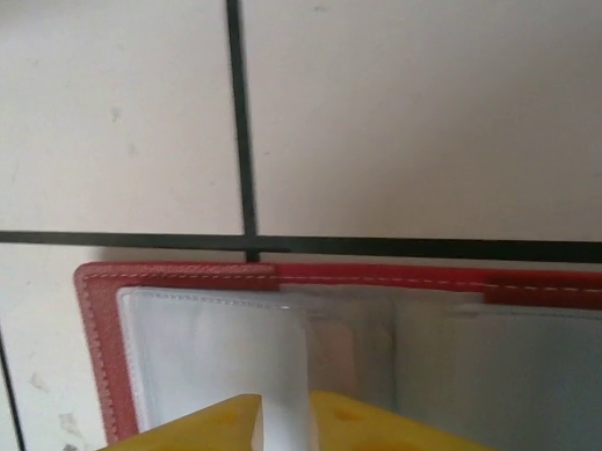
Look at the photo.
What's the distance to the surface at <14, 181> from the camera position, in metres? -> about 0.130 m
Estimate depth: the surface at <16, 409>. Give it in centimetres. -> about 15.2 cm
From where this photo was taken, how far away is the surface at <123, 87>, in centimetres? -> about 11.1 cm
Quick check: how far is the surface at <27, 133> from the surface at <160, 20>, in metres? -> about 0.054 m
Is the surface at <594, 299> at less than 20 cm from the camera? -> yes
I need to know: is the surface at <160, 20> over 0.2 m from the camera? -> no
